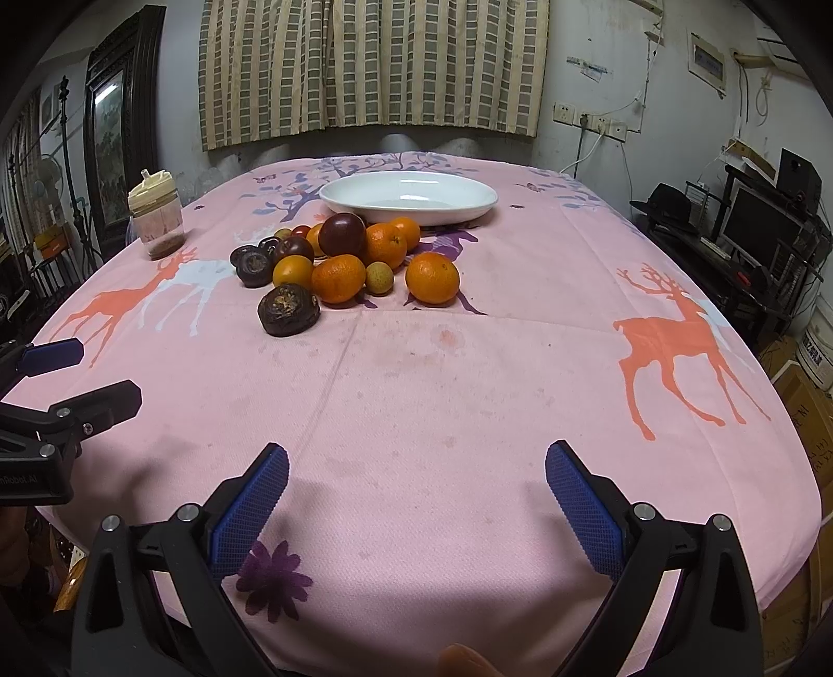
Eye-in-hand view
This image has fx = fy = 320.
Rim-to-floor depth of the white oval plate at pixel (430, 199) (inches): 1.2
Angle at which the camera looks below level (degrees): 39
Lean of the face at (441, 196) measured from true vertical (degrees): 81
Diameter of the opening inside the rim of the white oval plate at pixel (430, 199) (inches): 9.5
